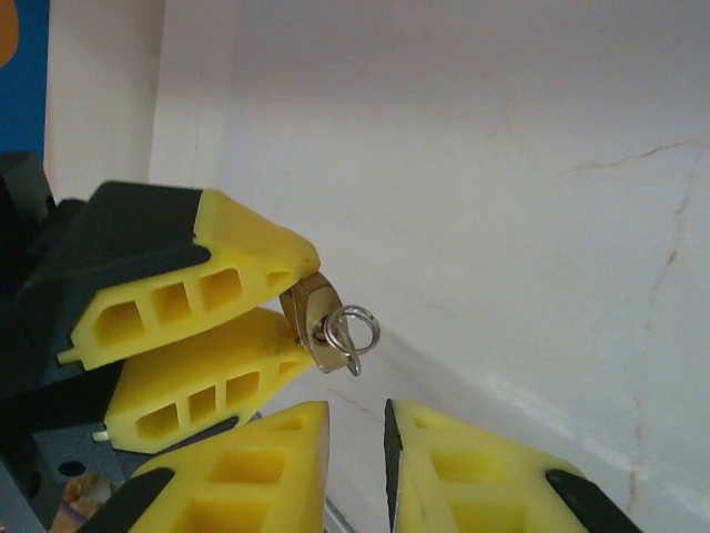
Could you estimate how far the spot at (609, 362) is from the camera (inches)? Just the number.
5.8
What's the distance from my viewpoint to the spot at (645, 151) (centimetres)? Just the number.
14.0
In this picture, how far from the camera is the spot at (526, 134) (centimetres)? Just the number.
17.3
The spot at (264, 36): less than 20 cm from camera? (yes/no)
No
